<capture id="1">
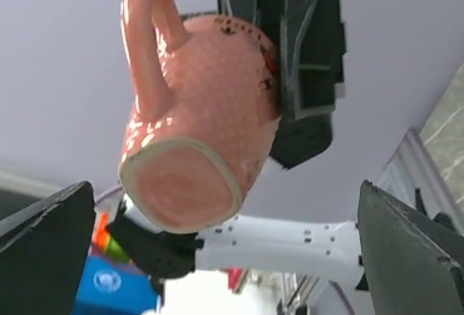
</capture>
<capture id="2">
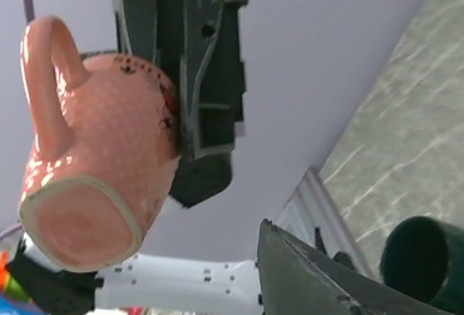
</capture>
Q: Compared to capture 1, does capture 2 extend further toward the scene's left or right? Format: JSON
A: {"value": "right"}
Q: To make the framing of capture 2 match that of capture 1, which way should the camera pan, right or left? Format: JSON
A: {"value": "left"}
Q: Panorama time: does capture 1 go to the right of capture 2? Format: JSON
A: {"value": "no"}
